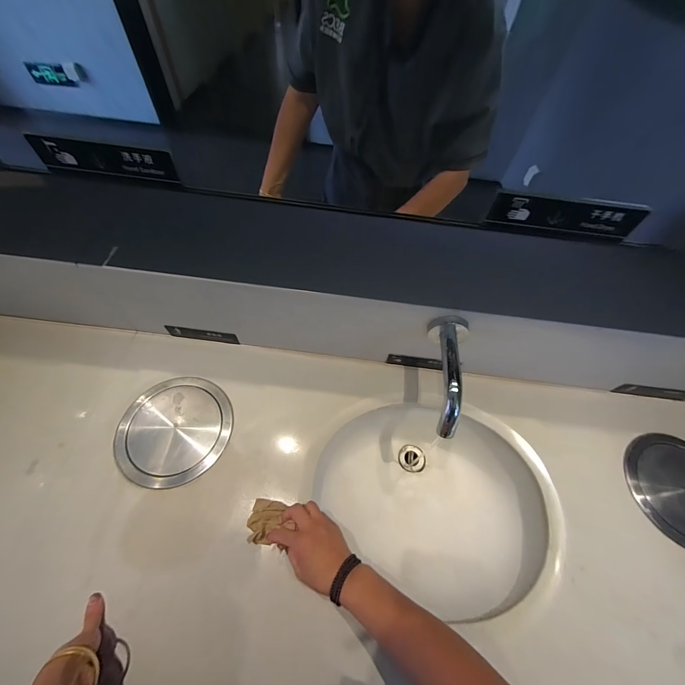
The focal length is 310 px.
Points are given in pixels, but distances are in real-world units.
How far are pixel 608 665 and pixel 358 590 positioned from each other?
37.8 centimetres

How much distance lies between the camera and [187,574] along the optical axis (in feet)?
1.512

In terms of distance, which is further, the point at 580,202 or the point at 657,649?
the point at 657,649

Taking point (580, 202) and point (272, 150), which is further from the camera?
point (272, 150)

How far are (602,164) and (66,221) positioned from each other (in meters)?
1.982

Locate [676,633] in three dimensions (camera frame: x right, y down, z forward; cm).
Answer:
(47.3, 41.2, 43.9)

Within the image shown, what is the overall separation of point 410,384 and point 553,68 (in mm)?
1962

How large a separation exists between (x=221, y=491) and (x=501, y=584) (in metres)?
0.502

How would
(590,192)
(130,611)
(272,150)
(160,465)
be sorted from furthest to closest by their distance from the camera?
(590,192) > (272,150) > (160,465) > (130,611)

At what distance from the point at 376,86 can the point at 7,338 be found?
0.899m

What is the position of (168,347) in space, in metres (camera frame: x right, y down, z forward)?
(-0.371, 0.011, 0.660)

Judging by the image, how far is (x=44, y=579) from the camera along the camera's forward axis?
742mm

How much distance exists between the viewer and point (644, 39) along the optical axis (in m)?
1.205

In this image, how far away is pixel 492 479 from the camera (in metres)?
0.633

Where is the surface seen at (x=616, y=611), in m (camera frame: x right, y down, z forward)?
(0.403, 0.396, 0.456)

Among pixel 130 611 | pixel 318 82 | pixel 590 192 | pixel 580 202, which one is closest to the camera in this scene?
pixel 580 202

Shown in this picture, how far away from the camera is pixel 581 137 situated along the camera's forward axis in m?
1.511

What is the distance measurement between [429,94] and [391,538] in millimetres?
868

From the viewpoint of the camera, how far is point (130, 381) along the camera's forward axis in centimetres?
59.8

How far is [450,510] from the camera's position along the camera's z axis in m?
0.638

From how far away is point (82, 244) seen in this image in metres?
0.607

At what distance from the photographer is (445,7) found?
52.7 centimetres

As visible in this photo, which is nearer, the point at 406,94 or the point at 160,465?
the point at 160,465
